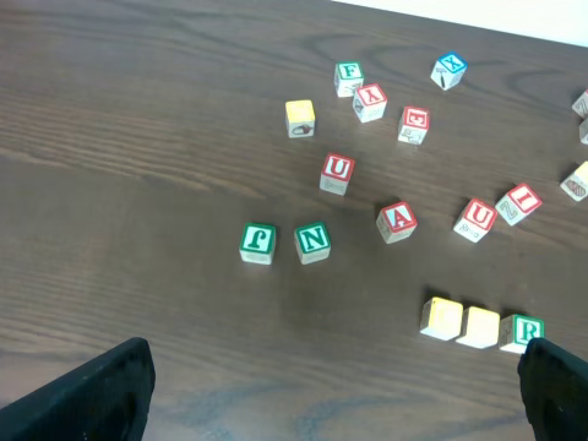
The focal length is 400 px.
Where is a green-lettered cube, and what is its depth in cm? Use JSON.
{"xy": [259, 240], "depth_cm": 38.3}
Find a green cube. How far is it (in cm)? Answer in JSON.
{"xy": [522, 328], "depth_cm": 37.1}
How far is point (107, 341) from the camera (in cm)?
35.9
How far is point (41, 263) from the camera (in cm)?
38.2
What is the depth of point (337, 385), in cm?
36.3
